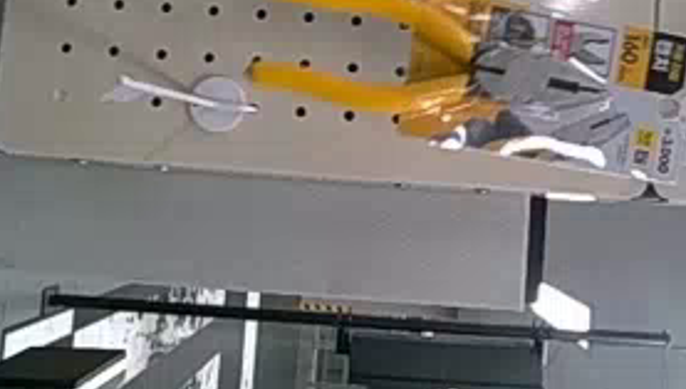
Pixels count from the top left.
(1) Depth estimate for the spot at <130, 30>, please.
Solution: The camera is 32.9 centimeters from the spot at <130, 30>.
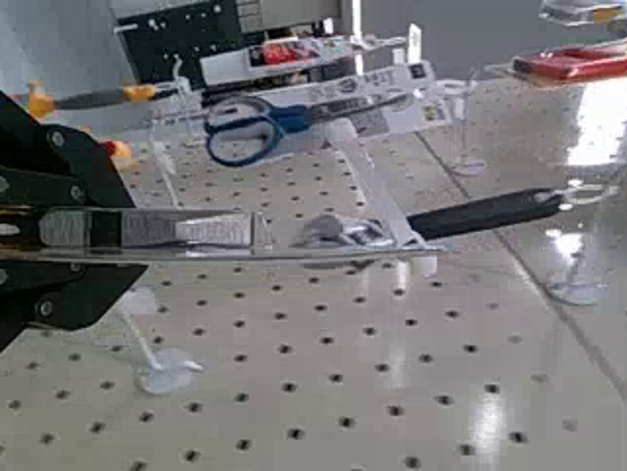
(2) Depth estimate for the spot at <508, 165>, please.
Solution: The camera is 42.1 centimeters from the spot at <508, 165>.
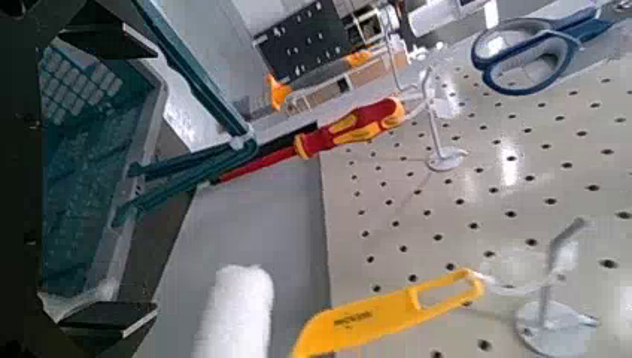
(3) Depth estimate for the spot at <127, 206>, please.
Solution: The camera is 24.0 centimeters from the spot at <127, 206>.
